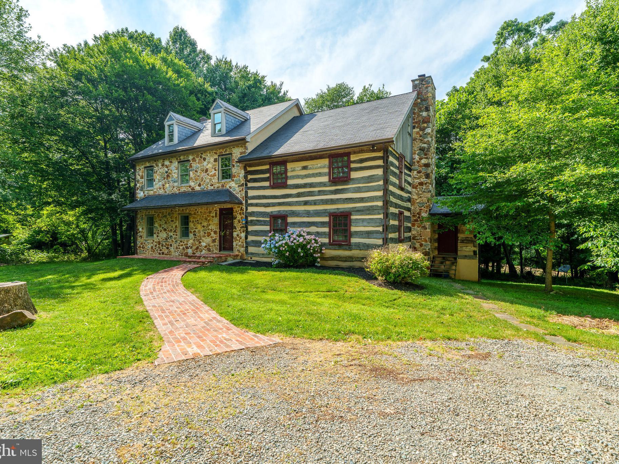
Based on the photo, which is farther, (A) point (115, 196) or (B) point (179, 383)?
(A) point (115, 196)

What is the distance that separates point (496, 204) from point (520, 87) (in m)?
5.15

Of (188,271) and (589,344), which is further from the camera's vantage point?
(188,271)

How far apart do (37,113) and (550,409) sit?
86.3 ft

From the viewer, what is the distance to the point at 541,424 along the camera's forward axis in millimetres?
2890

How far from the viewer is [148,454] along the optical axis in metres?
2.48

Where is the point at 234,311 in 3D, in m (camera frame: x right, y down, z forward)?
(-1.76, 1.87, 6.72)

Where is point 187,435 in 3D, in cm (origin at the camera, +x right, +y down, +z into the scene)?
(-115, 193, 273)

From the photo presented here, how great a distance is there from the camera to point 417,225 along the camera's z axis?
15.8 metres

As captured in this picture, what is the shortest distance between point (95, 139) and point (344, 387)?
80.6 ft

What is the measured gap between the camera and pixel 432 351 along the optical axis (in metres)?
4.86

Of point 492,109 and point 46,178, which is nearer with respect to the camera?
point 492,109

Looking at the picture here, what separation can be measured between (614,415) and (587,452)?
102 centimetres

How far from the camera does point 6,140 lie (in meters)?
17.2

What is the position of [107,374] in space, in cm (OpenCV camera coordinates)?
(-273, 192, 392)

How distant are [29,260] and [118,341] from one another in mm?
20092

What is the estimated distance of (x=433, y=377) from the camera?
391 centimetres

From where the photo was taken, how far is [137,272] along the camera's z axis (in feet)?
39.8

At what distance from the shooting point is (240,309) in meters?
6.88

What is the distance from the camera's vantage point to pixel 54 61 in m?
19.8

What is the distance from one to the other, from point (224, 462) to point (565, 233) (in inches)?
871

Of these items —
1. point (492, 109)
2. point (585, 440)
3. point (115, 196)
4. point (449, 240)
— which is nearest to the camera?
point (585, 440)

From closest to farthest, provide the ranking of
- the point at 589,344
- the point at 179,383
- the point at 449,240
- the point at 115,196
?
the point at 179,383, the point at 589,344, the point at 449,240, the point at 115,196
